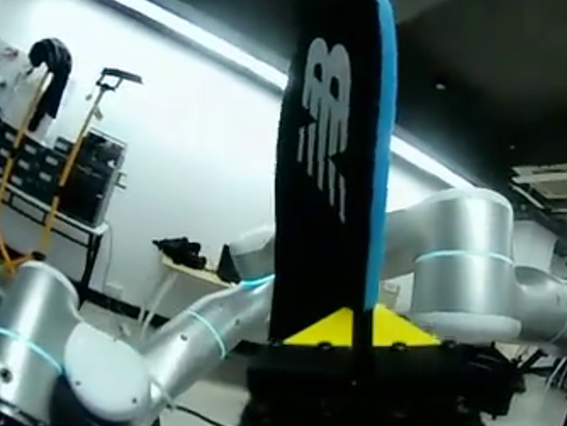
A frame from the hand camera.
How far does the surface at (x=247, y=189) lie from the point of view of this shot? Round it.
318 cm
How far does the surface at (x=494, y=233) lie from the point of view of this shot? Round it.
35 cm
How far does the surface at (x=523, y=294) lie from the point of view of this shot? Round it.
37 cm
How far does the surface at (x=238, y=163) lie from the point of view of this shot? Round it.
316 cm
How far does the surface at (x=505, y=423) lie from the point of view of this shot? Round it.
258 cm
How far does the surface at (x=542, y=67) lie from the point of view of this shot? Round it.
222 cm
